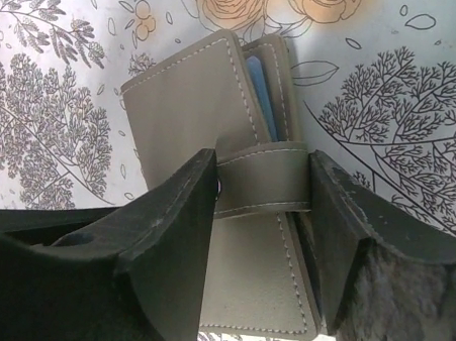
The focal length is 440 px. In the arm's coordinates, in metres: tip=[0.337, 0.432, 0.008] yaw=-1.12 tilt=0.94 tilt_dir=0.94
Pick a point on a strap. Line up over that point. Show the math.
Strap: pixel (265, 171)
Going straight down, the gripper lands at: (262, 161)
Offset right in the image ≈ 0.009 m
Offset up in the image ≈ -0.001 m
Image right, in the arm's axes = (cos(yaw), sin(yaw)) = (cos(-1.12), sin(-1.12)) = (0.436, -0.900)
Image up, in the arm's axes = (-sin(yaw), cos(yaw)) = (0.900, 0.436)
Move = offset right × image right + offset up × image up = 0.009 × (0.436, -0.900) + (-0.001) × (0.900, 0.436) = (0.003, -0.009) m
Goal = tip + move = (0.337, 0.432) + (0.003, -0.009) = (0.340, 0.423) m
Length of the move = √(0.003² + (-0.009)²) = 0.009 m
Lined up to begin with (within 0.02 m)? 0.009 < 0.02, so yes
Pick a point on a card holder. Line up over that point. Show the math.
Card holder: pixel (190, 100)
Going straight down, the gripper lands at: (262, 161)
Offset right in the image ≈ -0.028 m
Offset up in the image ≈ 0.020 m
Image right, in the arm's axes = (cos(yaw), sin(yaw)) = (cos(-1.12), sin(-1.12)) = (0.436, -0.900)
Image up, in the arm's axes = (-sin(yaw), cos(yaw)) = (0.900, 0.436)
Move = offset right × image right + offset up × image up = -0.028 × (0.436, -0.900) + 0.020 × (0.900, 0.436) = (0.006, 0.034) m
Goal = tip + move = (0.337, 0.432) + (0.006, 0.034) = (0.343, 0.466) m
Length of the move = √(0.006² + 0.034²) = 0.035 m
Lined up to begin with (within 0.02 m)? 0.035 ≥ 0.02, so no
